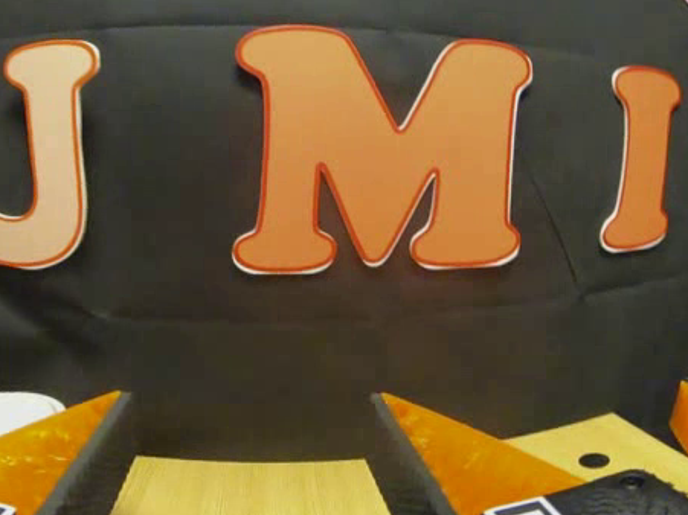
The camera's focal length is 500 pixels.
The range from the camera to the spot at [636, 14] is 46.4 centimeters.
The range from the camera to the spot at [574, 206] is 51.1 centimeters.
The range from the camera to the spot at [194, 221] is 43.3 centimeters.
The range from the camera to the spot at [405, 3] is 40.3 centimeters.
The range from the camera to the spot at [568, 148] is 48.6 centimeters.
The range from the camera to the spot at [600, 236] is 53.6 centimeters.
